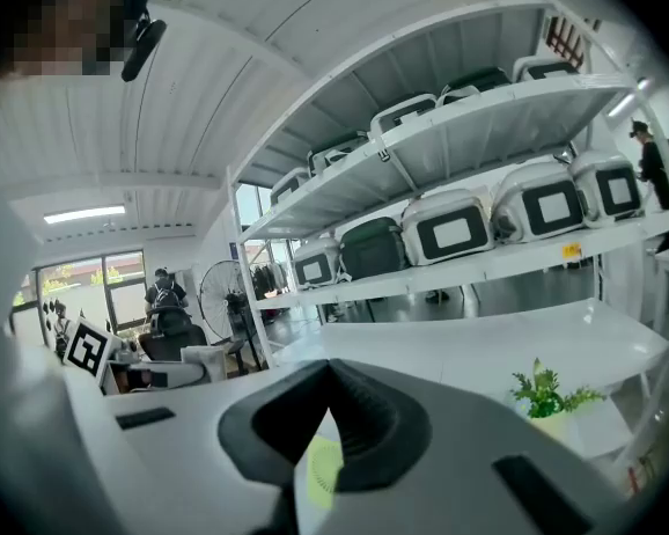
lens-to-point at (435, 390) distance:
0.060 meters
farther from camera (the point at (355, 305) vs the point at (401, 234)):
the point at (355, 305)
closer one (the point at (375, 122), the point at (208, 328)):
the point at (375, 122)
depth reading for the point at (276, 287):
4.607 meters
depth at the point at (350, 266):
0.801 meters
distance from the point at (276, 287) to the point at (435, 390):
4.863 meters
